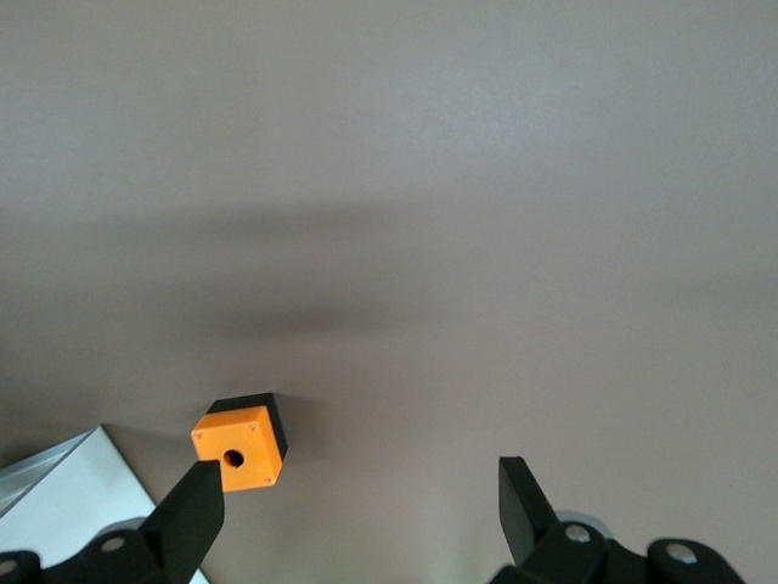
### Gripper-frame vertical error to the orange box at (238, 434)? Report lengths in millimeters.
121 millimetres down

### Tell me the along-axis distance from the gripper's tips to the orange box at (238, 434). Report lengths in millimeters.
roughly 306 millimetres

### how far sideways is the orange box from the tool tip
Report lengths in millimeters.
143 millimetres to the left

